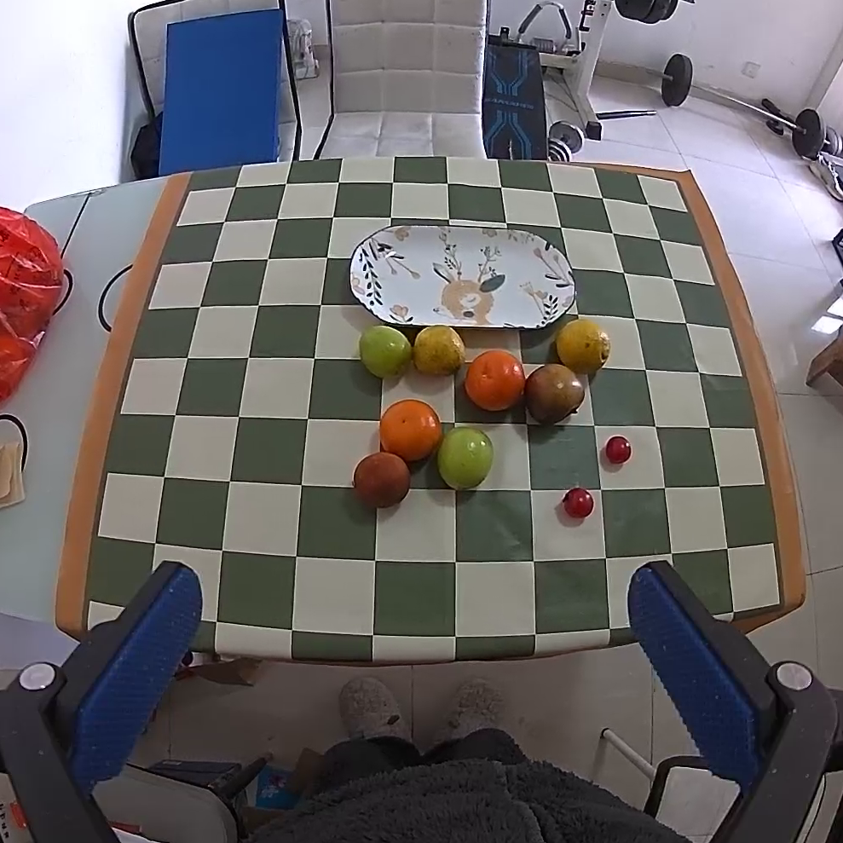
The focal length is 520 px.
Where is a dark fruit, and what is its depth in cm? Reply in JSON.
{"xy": [381, 477], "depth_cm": 48.6}
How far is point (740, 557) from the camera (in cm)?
49.7
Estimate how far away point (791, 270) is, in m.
1.629
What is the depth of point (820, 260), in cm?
167.2
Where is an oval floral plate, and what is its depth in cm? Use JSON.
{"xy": [494, 277], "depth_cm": 62.9}
